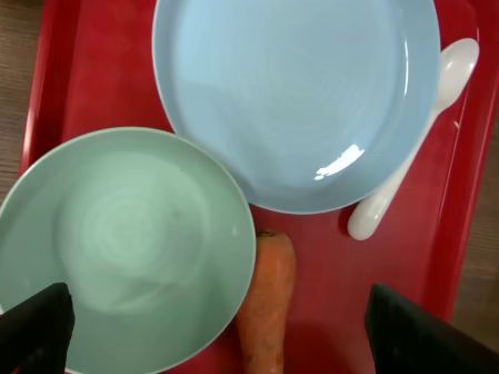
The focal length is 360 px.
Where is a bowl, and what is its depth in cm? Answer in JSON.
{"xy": [125, 224], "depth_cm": 20.7}
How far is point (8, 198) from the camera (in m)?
0.15
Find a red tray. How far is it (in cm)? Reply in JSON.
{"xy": [95, 94], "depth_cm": 19.8}
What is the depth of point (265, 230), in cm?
20.5
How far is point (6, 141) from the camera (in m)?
0.19
